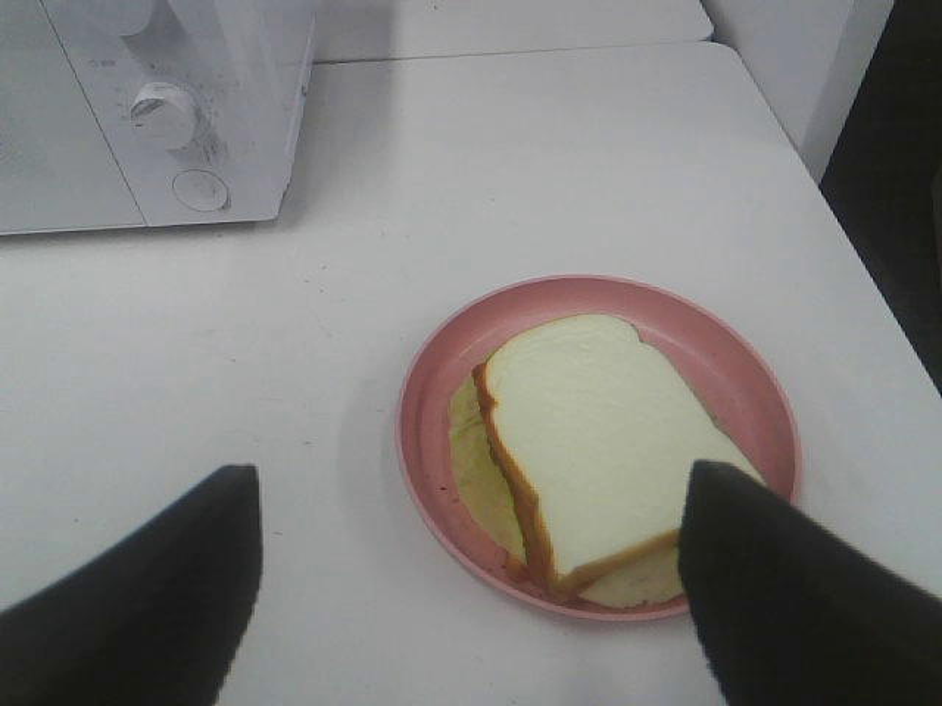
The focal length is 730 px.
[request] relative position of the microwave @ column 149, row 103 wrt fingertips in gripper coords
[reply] Move 18.1 centimeters to the left, 3.9 centimeters up and 35.3 centimeters forward.
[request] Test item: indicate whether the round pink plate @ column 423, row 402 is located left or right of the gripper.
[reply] Left, no doubt.
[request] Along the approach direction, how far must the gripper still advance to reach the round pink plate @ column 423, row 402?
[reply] Looks like 27.0 centimeters.
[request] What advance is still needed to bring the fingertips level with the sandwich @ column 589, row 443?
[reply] Still 20.5 centimeters.
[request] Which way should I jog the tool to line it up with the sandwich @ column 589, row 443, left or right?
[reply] Right, no doubt.
